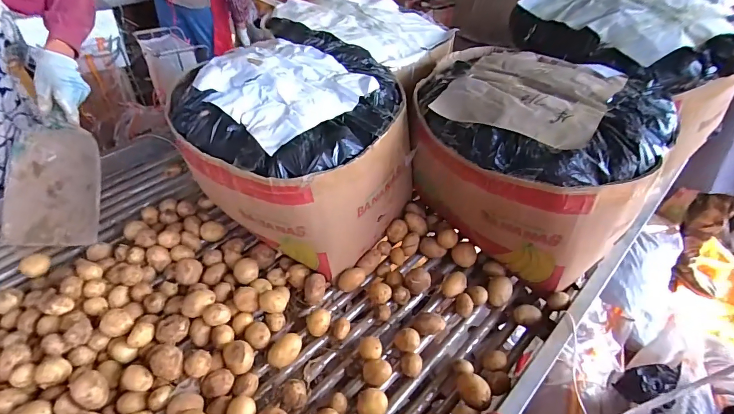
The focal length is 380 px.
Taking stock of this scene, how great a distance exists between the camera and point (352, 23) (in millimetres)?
861

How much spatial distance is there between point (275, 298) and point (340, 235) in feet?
0.475

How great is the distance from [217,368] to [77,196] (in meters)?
0.477

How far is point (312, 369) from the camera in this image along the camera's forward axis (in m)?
0.611

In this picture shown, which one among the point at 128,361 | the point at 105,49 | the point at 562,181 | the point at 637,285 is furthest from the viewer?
the point at 105,49

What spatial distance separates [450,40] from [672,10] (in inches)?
15.70

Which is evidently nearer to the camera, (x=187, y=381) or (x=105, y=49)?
(x=187, y=381)

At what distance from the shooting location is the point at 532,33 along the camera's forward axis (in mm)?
809

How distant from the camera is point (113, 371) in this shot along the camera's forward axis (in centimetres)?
57.0

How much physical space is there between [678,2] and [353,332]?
0.815 metres

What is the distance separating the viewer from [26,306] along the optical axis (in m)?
0.644

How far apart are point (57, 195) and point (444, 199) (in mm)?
761

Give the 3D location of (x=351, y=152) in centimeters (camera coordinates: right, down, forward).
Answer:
(-2.2, -8.0, 56.6)

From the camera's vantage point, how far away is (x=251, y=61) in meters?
0.666

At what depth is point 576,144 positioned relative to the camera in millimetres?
509

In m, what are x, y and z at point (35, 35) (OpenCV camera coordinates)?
(-0.668, -0.344, 0.773)

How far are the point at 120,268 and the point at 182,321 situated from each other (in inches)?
6.85

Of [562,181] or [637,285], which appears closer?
[562,181]

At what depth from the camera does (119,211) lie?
86.5 centimetres

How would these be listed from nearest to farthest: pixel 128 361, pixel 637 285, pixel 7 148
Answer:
1. pixel 128 361
2. pixel 7 148
3. pixel 637 285

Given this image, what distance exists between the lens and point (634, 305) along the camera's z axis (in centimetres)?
118.9

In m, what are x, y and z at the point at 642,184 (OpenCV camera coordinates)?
(0.379, -0.032, 0.529)

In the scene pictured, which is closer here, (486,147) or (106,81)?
(486,147)
